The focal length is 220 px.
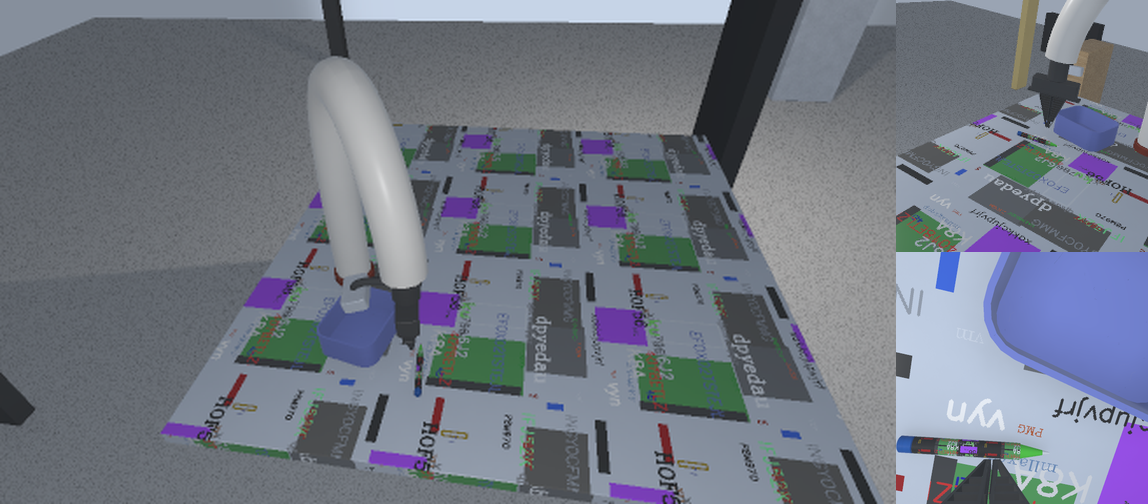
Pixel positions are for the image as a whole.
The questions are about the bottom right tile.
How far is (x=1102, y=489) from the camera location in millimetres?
195

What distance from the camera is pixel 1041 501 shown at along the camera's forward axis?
195 mm

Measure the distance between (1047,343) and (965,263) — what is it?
80 millimetres

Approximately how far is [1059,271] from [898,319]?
11.9 cm

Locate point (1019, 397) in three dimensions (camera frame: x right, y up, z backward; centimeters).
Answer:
(-0.2, -1.5, -17.5)

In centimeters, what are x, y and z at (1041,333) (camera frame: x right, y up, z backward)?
(1.4, 3.2, -16.3)

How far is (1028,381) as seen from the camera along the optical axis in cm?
17.2

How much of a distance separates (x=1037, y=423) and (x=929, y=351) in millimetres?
101

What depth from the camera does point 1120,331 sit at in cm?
16.6

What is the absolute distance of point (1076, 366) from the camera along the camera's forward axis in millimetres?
169

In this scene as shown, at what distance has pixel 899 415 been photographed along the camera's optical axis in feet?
0.564

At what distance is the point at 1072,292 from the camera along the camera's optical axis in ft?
0.520

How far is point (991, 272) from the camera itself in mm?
155

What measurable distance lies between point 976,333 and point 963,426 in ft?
0.241

